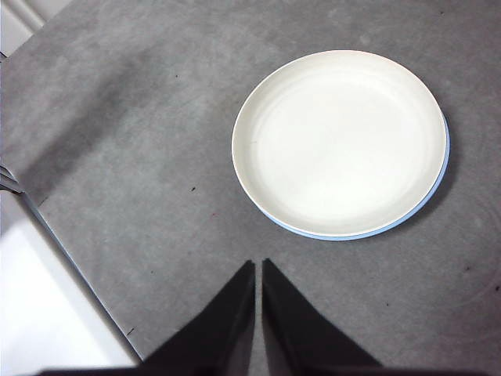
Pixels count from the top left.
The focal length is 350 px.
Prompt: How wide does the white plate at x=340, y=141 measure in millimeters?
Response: The true width of the white plate at x=340, y=141 is 206 mm.

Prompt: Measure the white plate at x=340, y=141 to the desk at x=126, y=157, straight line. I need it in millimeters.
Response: Measured in 3D, the distance from the white plate at x=340, y=141 to the desk at x=126, y=157 is 265 mm.

